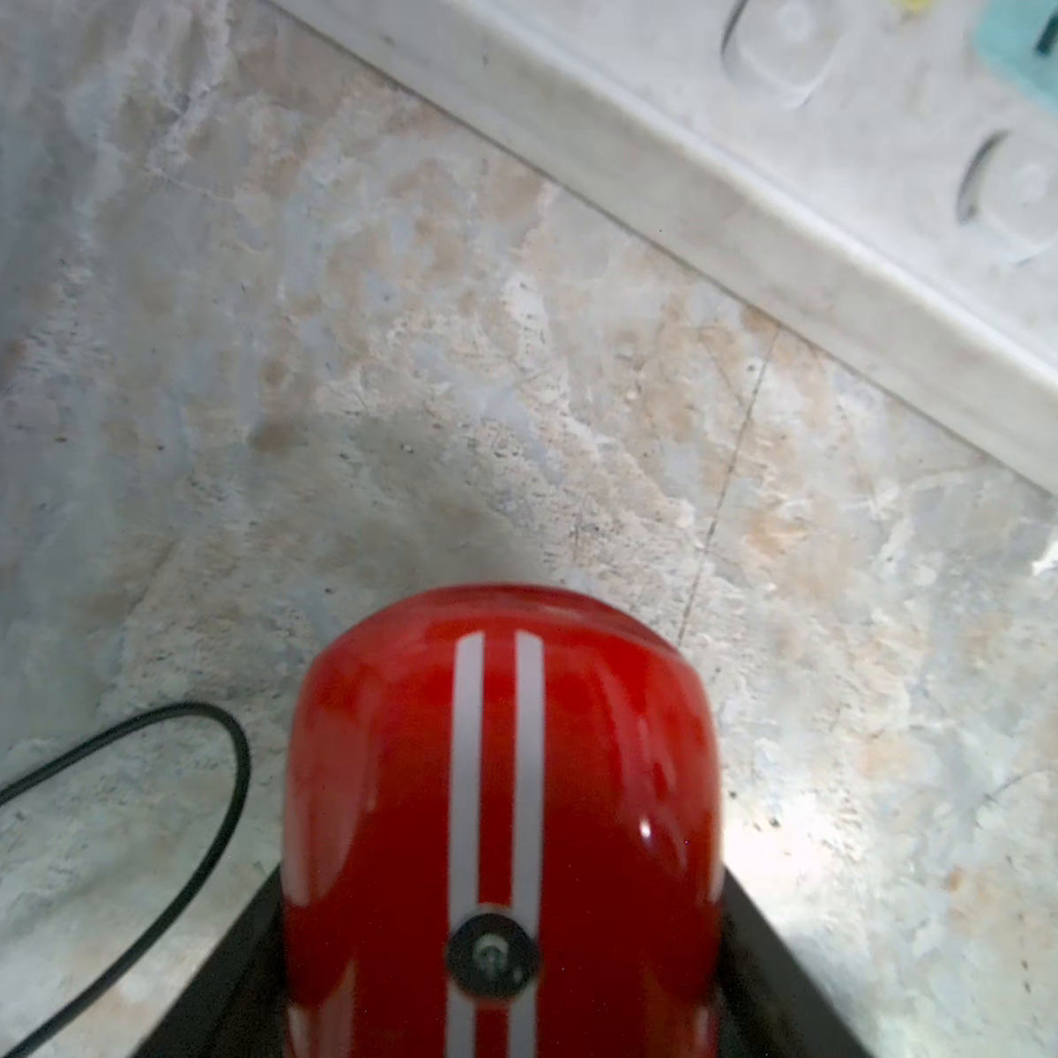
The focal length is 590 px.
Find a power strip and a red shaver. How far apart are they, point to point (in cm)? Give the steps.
Power strip: at (943, 302), depth ≈ 9.1 cm
Red shaver: at (500, 779), depth ≈ 6.5 cm
Difference across the image ≈ 9.0 cm
Depth difference = 9.1 − 6.5 = 2.6 cm
Total distance = √(difference across the image² + depth difference²) = √(9.0² + 2.6²) = 9.4 cm
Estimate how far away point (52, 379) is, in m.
0.110
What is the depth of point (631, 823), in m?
0.066
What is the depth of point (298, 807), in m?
0.070
